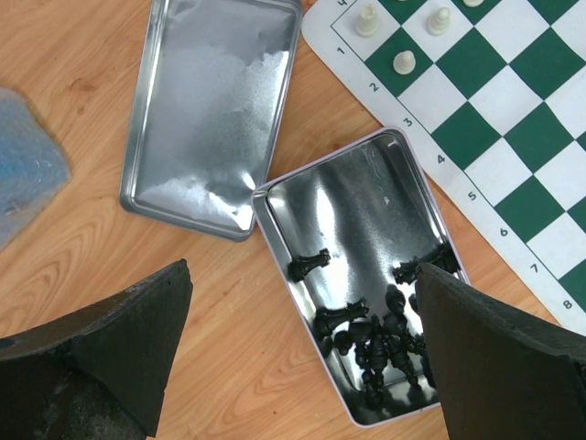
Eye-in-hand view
Q1. Please tell me the depth of the surface at (x=563, y=104) as seen from the camera. Use mm. Just the number.
A1. 278

Q2. Estimate how far from the lens the surface at (x=233, y=147) is. Use mm. Just the number.
A2. 322

Q3. Which is the more faraway one, the surface at (x=32, y=348) or the surface at (x=108, y=213)?
A3. surface at (x=108, y=213)

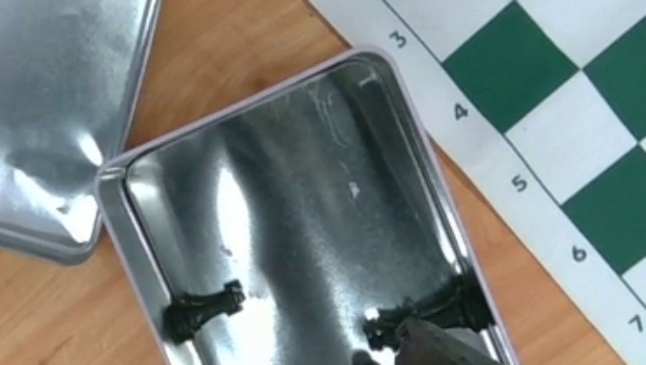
Q4. Please tell me the depth of the surface at (x=554, y=297) as seen from the camera. Use mm. Just the number.
A4. 320

Q5. Estimate how far from the lens the surface at (x=44, y=297) is. Use mm. Just the number.
A5. 315

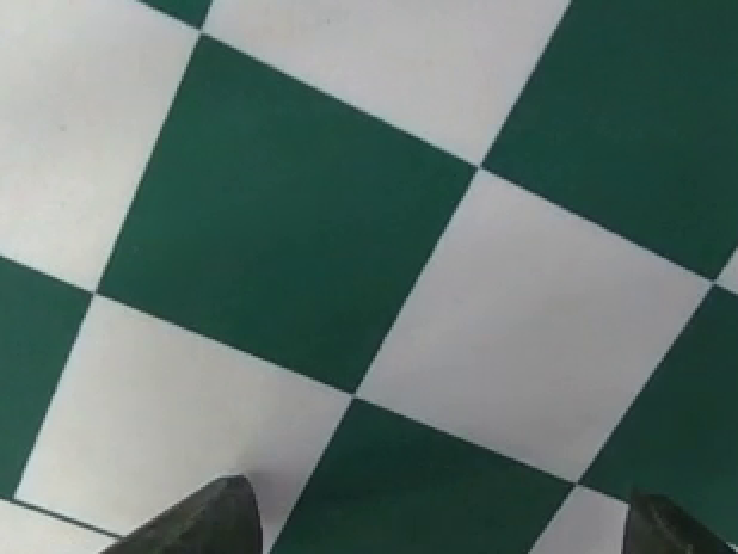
Q6. Please tell me the depth of the surface at (x=495, y=1) as seen from the camera. Use mm. Just the number.
A6. 123

Q7. Estimate how far from the lens the surface at (x=137, y=442) is. Use mm. Just the number.
A7. 148

